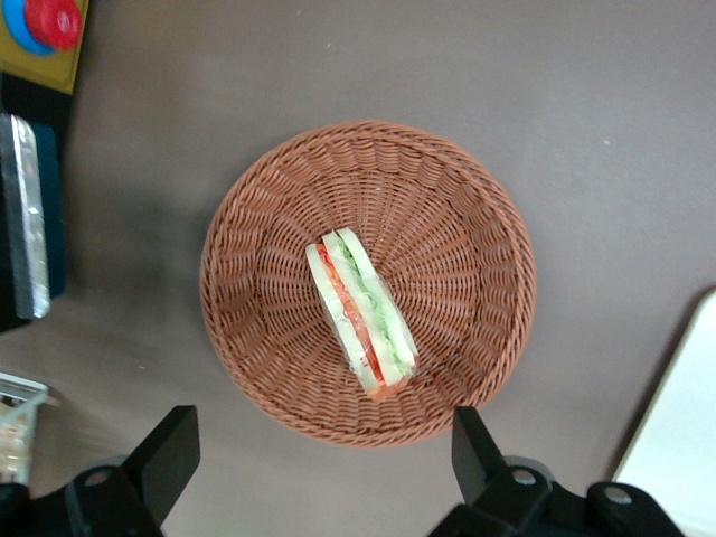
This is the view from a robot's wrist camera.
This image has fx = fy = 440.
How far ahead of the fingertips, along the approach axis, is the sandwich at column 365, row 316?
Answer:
About 177 mm, forward only.
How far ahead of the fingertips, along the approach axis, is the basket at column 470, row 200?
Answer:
About 223 mm, forward only.
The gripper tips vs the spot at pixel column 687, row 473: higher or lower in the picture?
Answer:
The gripper tips are higher in the picture.
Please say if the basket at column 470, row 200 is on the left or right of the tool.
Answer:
Going by the photo, right.
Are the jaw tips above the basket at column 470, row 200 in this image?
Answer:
No.
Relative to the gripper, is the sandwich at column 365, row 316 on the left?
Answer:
no
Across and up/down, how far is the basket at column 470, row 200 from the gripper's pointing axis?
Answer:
You'd move 107 mm right and 79 mm up.
